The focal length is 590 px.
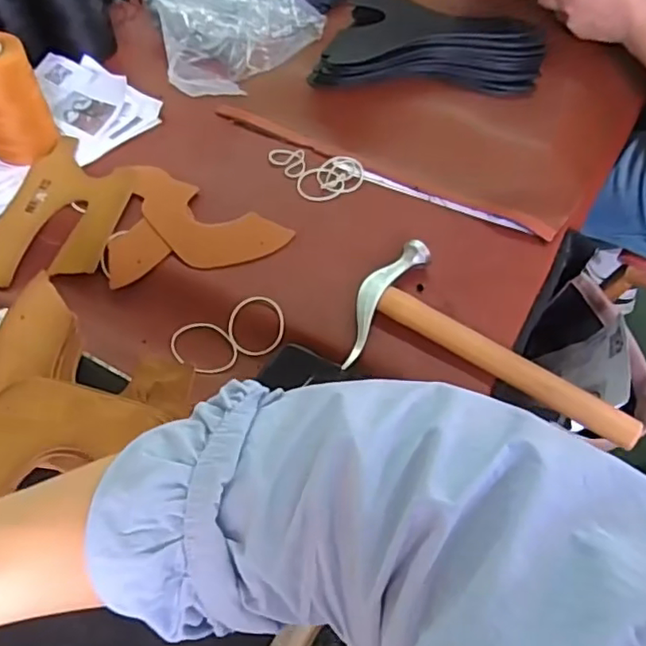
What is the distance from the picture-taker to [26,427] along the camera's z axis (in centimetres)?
34.6

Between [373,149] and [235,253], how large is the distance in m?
0.19

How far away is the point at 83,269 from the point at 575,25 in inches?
21.78

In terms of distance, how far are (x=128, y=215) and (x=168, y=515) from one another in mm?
420

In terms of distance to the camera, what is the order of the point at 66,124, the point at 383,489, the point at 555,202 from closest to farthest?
the point at 383,489, the point at 555,202, the point at 66,124

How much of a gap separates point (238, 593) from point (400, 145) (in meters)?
0.52

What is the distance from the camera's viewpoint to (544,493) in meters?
0.18

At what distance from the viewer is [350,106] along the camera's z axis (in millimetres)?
639

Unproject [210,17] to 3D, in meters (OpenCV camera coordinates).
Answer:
(-0.121, -0.327, 0.654)

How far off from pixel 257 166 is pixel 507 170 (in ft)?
0.82

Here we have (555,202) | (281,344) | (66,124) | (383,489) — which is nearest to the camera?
(383,489)

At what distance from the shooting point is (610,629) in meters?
0.14

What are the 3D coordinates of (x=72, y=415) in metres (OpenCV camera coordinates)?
(-0.148, 0.055, 0.350)

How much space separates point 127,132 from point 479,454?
576 mm

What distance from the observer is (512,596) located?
160 millimetres

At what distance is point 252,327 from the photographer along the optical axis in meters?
0.51

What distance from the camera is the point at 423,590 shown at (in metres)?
0.18

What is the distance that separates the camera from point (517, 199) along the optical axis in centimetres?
57.7

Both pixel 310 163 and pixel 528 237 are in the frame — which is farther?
pixel 310 163

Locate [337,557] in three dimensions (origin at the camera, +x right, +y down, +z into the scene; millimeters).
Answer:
(5, 80, 200)

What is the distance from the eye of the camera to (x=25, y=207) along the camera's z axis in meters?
0.58

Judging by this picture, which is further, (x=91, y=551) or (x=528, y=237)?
(x=528, y=237)

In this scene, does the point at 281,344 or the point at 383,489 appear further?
the point at 281,344
